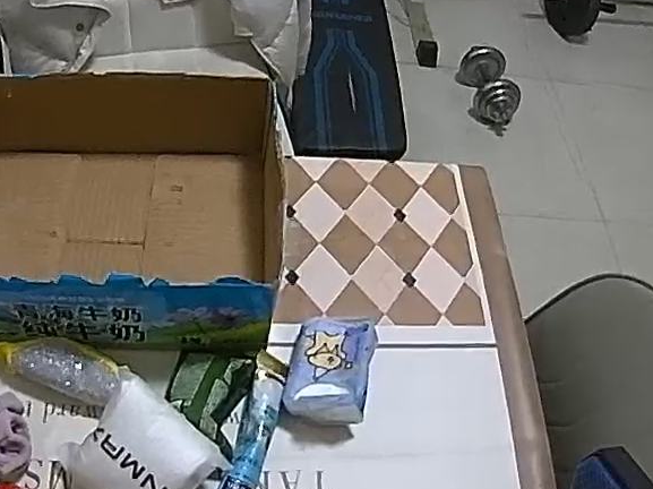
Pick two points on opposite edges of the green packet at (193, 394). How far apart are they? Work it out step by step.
True size ≈ 6.3 cm
Edges: (166, 387), (240, 408)
Size in the image = sqrt((240 - 166)^2 + (408 - 387)^2) = 77 px
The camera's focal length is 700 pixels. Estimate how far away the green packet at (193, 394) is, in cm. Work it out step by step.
Depth = focal length * true size / size in the image = 700 * 6.3 / 77 = 57.3 cm
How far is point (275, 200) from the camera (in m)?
0.614
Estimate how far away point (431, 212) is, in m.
0.739
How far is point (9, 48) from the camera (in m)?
1.229
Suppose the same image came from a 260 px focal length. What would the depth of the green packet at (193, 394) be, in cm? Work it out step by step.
Depth = focal length * true size / size in the image = 260 * 6.3 / 77 = 21.3 cm
